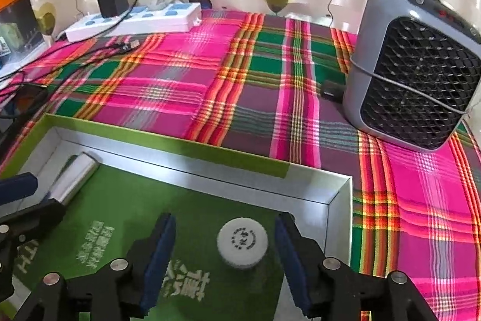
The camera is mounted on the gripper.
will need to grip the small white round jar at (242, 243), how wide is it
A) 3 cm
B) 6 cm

A

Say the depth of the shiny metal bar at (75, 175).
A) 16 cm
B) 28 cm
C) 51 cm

A

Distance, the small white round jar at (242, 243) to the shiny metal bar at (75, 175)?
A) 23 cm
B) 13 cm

B

